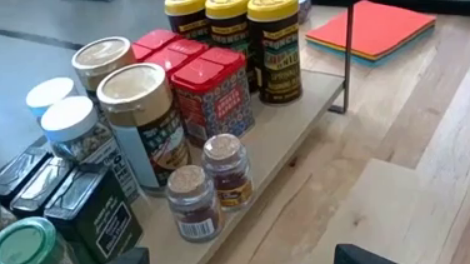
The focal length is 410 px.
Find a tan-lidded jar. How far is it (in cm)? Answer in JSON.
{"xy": [135, 95], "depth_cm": 31.3}
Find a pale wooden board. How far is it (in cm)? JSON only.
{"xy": [285, 121], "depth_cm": 42.8}
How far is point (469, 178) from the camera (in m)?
0.38
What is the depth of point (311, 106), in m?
0.43
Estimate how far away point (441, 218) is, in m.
0.36
